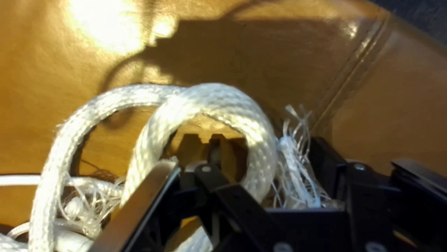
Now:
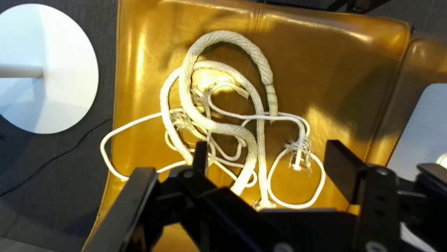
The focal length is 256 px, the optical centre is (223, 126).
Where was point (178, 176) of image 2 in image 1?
on the gripper
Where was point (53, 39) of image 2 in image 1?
out of view
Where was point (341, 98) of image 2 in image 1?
out of view
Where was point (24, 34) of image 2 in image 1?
out of view
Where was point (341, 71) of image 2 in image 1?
out of view
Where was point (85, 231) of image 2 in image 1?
out of view
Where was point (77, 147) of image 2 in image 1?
hidden
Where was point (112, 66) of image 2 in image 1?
hidden
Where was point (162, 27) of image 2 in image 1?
out of view
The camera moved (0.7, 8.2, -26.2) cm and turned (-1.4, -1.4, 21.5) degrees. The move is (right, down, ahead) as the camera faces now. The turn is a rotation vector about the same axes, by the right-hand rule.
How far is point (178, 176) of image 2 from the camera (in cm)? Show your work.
Match in image 1: it moves with the camera, so can't triangulate
Depth: about 11.7 cm
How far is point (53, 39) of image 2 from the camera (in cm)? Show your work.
Match in image 1: out of view, so can't triangulate
Depth: about 115.3 cm
